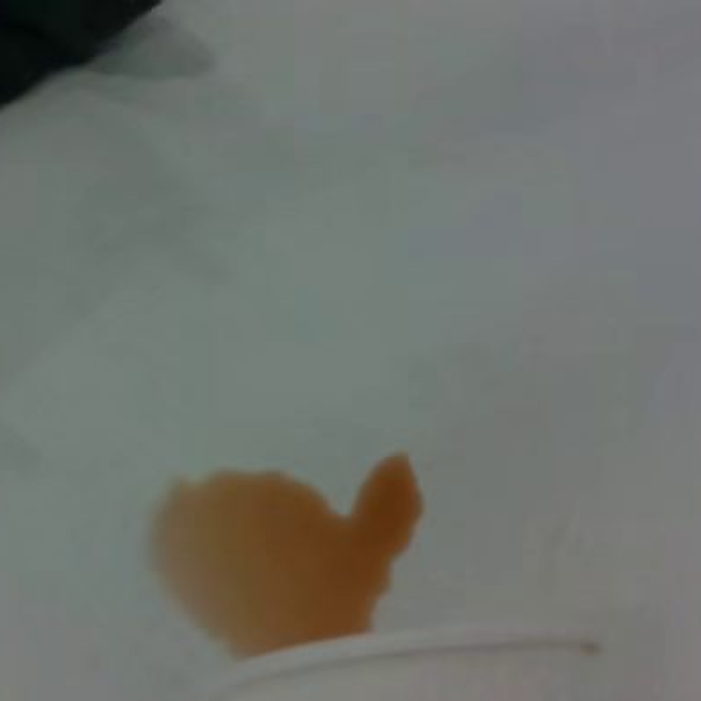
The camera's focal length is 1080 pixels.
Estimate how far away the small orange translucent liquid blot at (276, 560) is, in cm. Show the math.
True span ≈ 5.8 cm
Endpoints: (161, 572), (408, 547)
Span in the image = √((408 − 161)² + (572 − 547)²) = 248 px
Depth = focal length × true span ÷ span in the image = 1080 × 5.8 ÷ 248 = 25.3 cm
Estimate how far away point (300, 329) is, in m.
0.282
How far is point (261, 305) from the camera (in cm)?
28.5
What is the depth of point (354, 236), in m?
0.297
